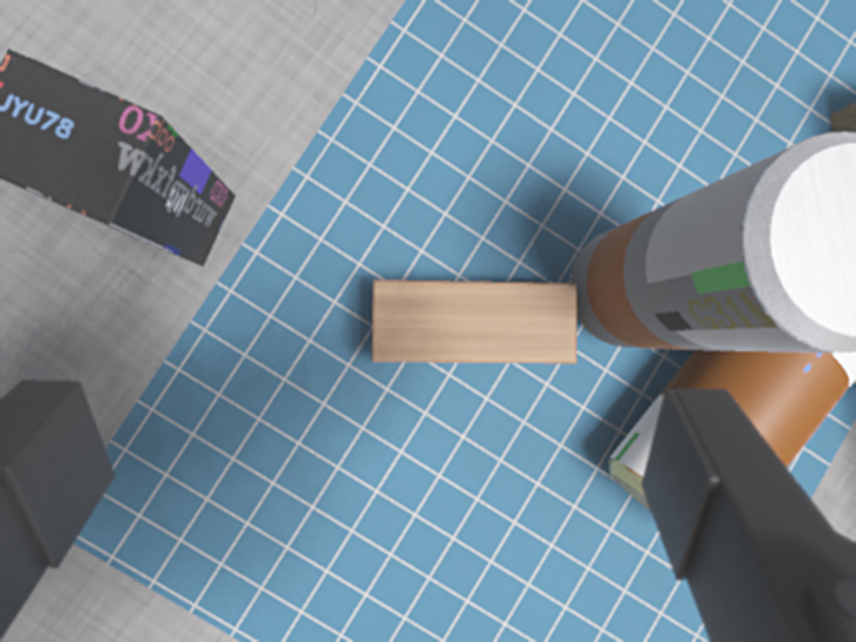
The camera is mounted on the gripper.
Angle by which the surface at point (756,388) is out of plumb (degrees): 63°
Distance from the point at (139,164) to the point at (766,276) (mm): 162 mm
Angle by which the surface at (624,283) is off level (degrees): 90°
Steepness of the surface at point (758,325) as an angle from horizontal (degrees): 90°
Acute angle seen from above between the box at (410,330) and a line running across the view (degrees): 1°
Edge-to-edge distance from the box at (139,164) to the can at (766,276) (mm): 148 mm
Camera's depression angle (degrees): 84°
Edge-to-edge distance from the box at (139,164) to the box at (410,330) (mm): 68 mm
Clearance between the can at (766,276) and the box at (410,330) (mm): 5 mm
